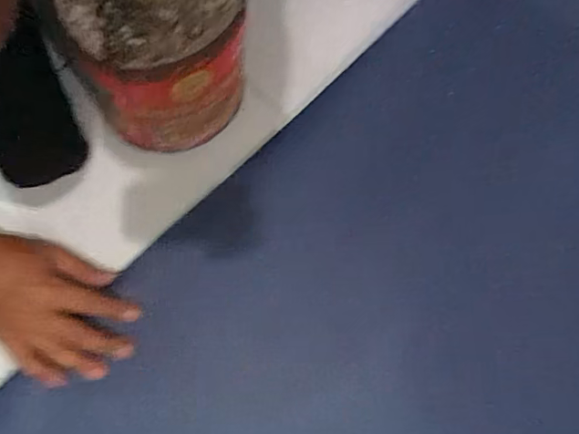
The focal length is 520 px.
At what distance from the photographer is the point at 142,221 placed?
50.3 centimetres

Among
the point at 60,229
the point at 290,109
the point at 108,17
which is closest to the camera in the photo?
the point at 108,17

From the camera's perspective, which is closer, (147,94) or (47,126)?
(147,94)

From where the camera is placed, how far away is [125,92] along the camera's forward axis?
39.7 centimetres

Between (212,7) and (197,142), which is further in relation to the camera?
(197,142)

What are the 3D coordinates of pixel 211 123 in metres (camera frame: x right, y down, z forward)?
(-0.076, -0.089, 0.488)

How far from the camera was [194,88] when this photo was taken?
41.8 cm

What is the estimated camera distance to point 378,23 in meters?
0.58

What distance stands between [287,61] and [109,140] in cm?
20.5

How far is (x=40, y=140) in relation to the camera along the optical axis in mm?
502

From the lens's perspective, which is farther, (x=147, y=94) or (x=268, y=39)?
(x=268, y=39)

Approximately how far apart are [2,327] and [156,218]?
16.9cm

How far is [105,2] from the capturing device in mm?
378

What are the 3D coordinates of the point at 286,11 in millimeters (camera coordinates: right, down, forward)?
(-5, -225, 569)

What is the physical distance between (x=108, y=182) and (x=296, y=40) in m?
0.25

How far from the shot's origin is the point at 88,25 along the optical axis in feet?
1.24

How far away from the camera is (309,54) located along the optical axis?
0.56 m

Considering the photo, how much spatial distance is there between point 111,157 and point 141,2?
0.17 m

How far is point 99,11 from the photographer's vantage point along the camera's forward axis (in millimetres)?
378

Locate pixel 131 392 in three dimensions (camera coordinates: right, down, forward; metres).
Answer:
(-0.183, 0.202, 0.582)

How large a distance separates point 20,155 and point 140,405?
306 mm

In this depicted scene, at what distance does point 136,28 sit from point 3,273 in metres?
0.23

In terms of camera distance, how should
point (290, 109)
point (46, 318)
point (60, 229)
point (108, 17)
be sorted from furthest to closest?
point (290, 109) → point (60, 229) → point (46, 318) → point (108, 17)
